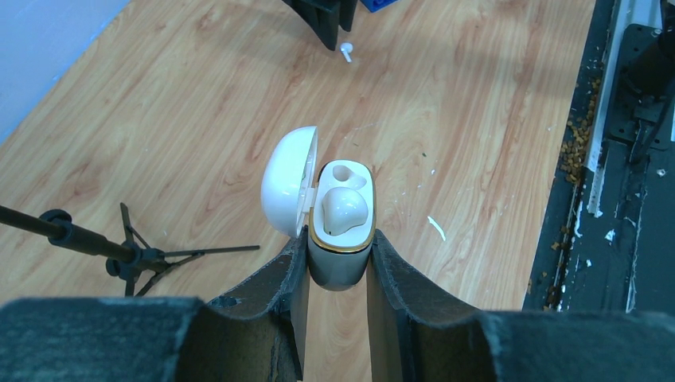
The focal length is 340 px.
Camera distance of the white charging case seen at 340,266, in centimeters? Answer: ~11.1 centimeters
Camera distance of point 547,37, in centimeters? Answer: ~49.6 centimeters
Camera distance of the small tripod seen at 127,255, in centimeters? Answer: ~32.2 centimeters
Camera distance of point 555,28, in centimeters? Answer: ~50.2 centimeters
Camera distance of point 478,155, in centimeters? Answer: ~43.2 centimeters
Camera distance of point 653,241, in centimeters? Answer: ~37.6 centimeters
